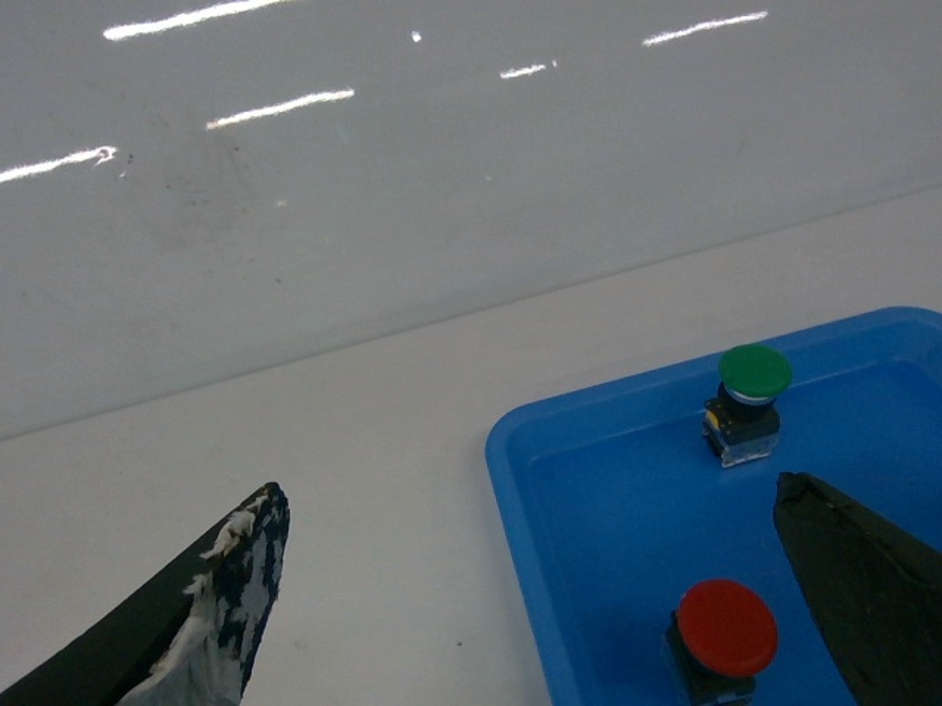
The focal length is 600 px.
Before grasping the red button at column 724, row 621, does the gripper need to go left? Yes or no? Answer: no
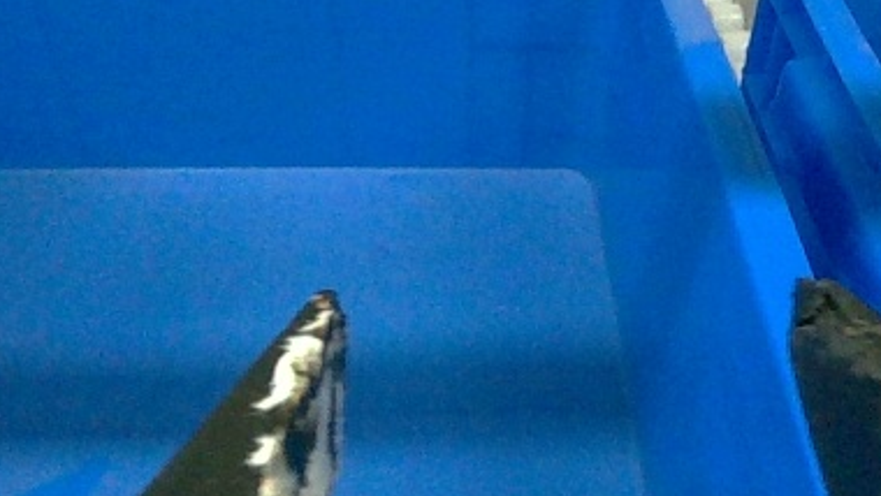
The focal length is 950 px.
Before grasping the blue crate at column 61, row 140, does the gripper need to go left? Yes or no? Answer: yes
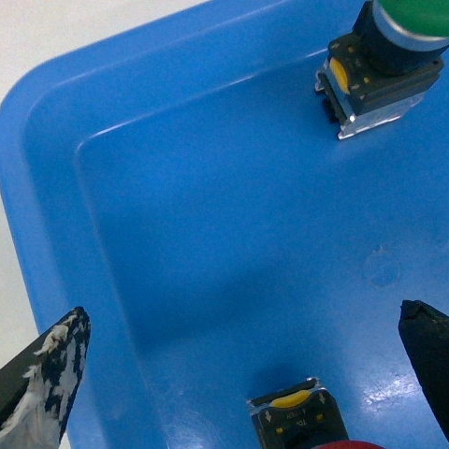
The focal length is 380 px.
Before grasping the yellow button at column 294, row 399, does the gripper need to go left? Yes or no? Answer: no
